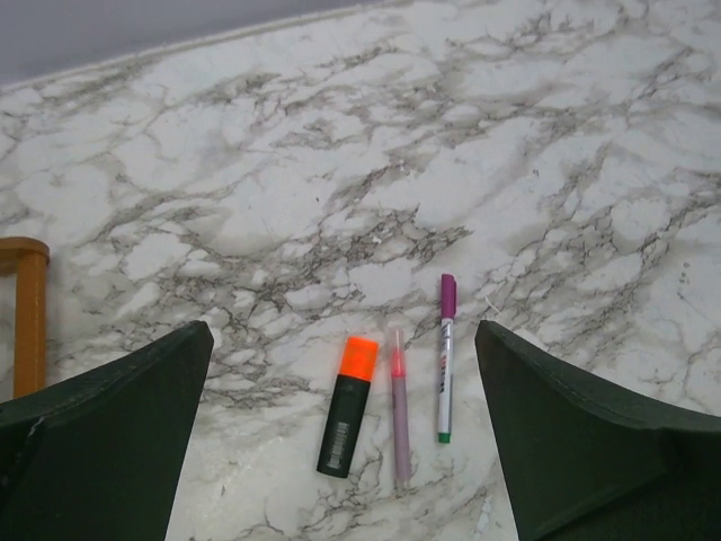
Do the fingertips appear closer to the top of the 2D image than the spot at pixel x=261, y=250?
No.
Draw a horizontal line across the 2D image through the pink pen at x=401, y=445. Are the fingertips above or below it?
The fingertips appear above the pink pen at x=401, y=445 in the 2D image.
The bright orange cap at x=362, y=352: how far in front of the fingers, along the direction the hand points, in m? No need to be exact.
Roughly 0.10m.
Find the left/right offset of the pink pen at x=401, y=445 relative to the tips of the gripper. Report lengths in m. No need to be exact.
Approximately 0.04m to the right.
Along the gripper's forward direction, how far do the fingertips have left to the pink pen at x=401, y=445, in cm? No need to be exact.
Something like 4cm.
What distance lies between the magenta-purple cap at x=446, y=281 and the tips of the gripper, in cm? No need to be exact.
roughly 25cm
